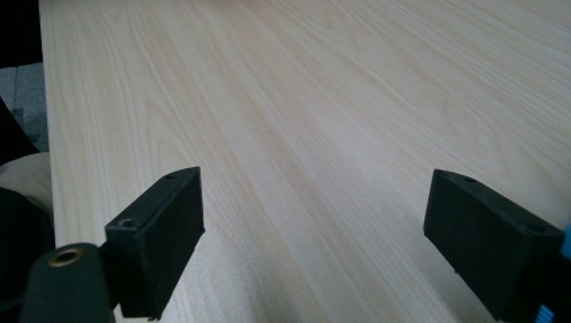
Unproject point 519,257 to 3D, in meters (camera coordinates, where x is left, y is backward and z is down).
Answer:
(-0.051, -0.063, 0.021)

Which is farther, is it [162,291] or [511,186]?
[511,186]

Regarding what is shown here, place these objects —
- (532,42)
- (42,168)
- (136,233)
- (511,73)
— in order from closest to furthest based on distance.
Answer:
(136,233), (511,73), (532,42), (42,168)

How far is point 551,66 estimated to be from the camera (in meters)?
0.216

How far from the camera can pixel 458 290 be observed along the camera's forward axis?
13.0 centimetres

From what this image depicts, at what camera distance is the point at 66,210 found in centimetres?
16.4

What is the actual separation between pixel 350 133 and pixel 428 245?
7.9cm

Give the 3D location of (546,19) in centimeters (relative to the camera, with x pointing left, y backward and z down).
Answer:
(-22.6, -25.3, -12.3)

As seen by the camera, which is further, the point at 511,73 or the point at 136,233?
the point at 511,73

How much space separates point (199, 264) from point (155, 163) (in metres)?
0.073

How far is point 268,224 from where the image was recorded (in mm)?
154

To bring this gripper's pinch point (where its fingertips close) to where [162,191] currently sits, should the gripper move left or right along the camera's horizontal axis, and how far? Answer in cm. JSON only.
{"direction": "left", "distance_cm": 4.2}

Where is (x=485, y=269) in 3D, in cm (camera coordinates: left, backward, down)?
(-5.0, -7.3, 2.7)

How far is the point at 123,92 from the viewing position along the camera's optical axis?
8.78 inches

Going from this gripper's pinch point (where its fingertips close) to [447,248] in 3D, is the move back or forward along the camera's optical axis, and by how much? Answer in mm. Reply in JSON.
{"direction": "back", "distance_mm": 24}

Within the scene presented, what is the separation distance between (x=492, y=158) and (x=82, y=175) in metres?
0.246

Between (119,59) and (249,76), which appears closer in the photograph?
(249,76)

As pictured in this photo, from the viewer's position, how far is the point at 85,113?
0.692 ft

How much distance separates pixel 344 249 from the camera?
14.4 cm

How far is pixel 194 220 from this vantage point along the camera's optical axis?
0.091 meters

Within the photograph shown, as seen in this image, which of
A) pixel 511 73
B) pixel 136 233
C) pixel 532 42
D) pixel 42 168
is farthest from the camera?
pixel 42 168

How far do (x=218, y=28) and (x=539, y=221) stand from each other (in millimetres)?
273

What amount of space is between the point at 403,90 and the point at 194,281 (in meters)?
0.181

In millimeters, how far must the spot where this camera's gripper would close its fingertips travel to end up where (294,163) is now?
64

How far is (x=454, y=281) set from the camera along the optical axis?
5.21 inches

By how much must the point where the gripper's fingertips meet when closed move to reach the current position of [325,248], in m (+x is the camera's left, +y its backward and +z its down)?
(-0.011, -0.032, 0.036)

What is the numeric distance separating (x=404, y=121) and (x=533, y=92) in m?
0.098
